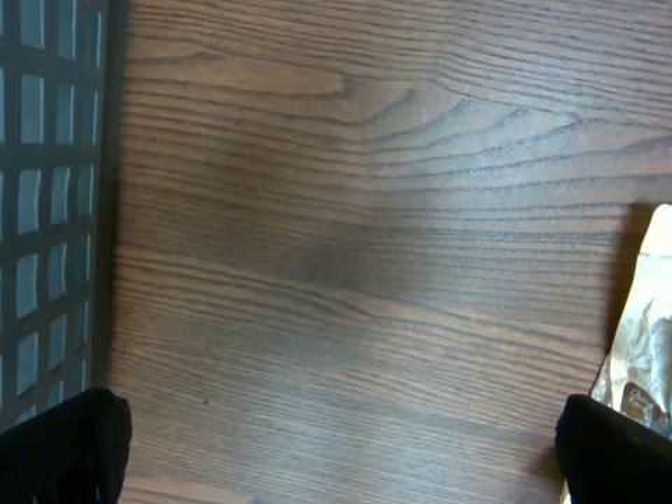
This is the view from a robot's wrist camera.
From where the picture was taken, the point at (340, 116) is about 263 mm away.
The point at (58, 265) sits 218 mm from the camera.
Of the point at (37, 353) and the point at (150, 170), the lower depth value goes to the point at (37, 353).
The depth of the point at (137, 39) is 266 mm.
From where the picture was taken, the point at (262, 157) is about 272 mm away.
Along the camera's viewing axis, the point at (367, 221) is 273 mm out.
